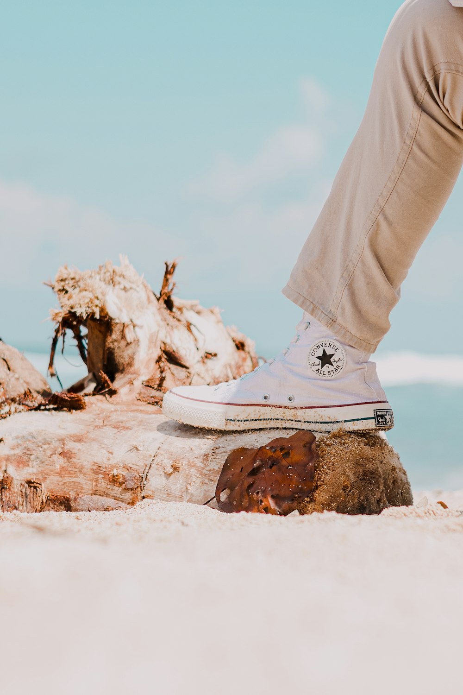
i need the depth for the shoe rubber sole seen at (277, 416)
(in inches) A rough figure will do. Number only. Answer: 36
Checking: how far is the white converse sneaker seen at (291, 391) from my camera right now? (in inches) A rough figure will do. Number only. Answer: 36
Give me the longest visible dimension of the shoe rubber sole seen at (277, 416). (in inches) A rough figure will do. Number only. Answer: 11
